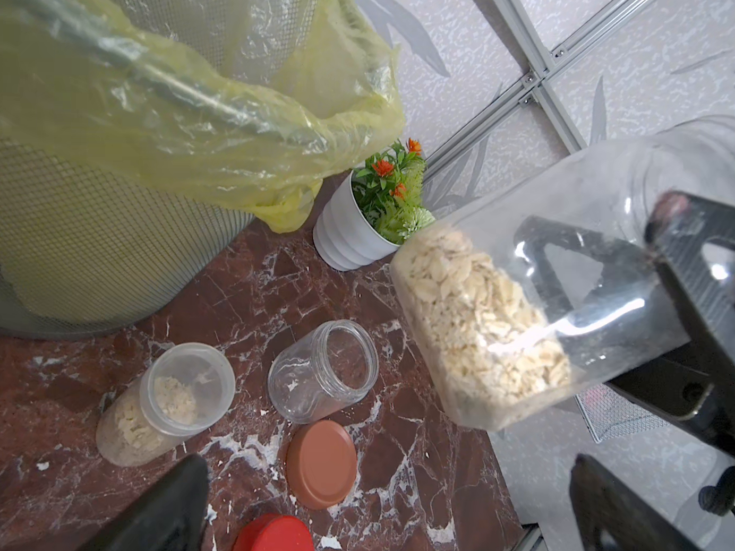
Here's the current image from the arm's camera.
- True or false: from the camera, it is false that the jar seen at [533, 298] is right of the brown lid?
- False.
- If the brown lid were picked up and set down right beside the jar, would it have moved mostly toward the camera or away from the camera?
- Toward the camera.
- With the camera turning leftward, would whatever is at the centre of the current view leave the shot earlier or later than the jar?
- Later.
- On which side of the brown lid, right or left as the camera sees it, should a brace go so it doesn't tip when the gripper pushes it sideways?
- Left.
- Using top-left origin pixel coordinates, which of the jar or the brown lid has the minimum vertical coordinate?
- The jar.
